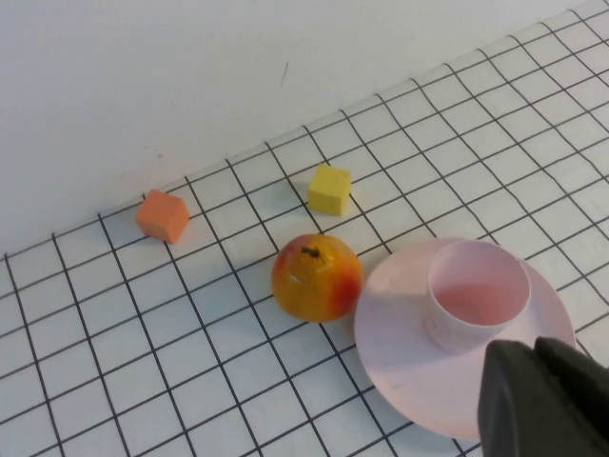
Check whether the camera can see a plate. -> yes
